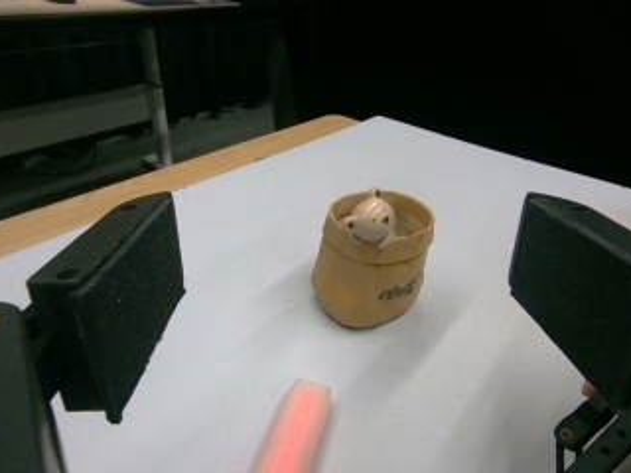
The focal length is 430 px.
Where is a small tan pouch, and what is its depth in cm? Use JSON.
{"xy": [373, 261], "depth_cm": 28.3}
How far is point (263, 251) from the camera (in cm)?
39.4
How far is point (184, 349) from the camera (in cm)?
29.4
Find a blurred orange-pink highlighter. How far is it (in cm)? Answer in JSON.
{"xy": [294, 430], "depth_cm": 23.2}
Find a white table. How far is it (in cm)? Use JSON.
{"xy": [509, 186], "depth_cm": 53.6}
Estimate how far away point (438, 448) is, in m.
0.24
